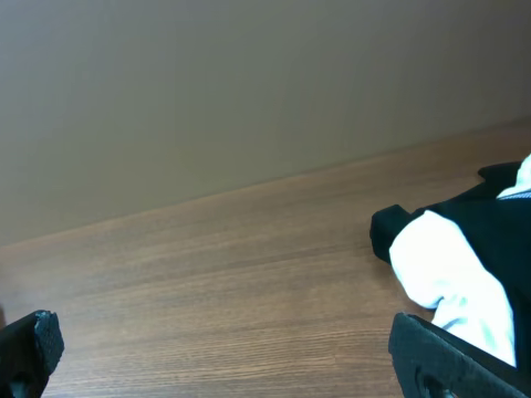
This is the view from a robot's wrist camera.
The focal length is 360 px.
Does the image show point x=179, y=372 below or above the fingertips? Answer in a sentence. Point x=179, y=372 appears below the fingertips in the image.
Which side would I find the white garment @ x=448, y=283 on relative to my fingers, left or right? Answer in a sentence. From the hand's current position, the white garment @ x=448, y=283 is to the right.
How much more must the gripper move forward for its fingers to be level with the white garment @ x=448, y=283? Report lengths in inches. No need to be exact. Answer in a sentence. The gripper's remaining advance to be level with the white garment @ x=448, y=283 is 6 inches.
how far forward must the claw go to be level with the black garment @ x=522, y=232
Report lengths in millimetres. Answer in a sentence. The gripper's remaining advance to be level with the black garment @ x=522, y=232 is 208 millimetres.
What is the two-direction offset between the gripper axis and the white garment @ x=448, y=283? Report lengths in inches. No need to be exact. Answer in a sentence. To line the gripper up with the white garment @ x=448, y=283 in its own frame, it should move 7 inches to the right and 4 inches down.
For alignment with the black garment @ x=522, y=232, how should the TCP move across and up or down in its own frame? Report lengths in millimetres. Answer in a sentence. The alignment correction needed for the black garment @ x=522, y=232 in gripper coordinates is 266 millimetres to the right and 91 millimetres down.
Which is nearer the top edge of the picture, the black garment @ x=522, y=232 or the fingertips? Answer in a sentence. The black garment @ x=522, y=232 is closer to the top edge than the fingertips.
